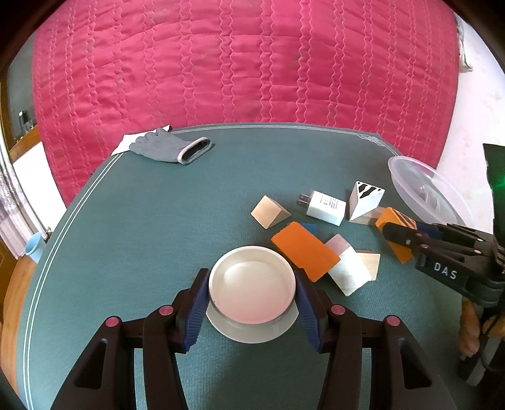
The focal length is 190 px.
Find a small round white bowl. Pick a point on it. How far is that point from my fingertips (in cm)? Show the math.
Where the fingertips would meet: pixel (253, 272), depth ~ 13.1 cm
Small round white bowl: pixel (251, 282), depth ~ 10.9 cm
Forward = object depth - fingertip depth = 10.9 - 13.1 = -2.2 cm
Right of the fingertips ~ -0.1 cm
Down from the fingertips ~ 0.1 cm
Total distance = sqrt(forward**2 + right**2 + down**2) = sqrt((-2.2)**2 + (-0.1)**2 + 0.1**2) = 2.2 cm
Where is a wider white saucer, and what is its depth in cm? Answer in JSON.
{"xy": [244, 333], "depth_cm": 9.9}
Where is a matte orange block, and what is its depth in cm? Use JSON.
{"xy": [299, 245], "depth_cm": 16.0}
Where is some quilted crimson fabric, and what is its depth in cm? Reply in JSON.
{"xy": [225, 79], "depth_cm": 39.0}
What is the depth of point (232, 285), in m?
0.108
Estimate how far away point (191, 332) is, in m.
0.071
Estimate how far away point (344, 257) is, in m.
0.147
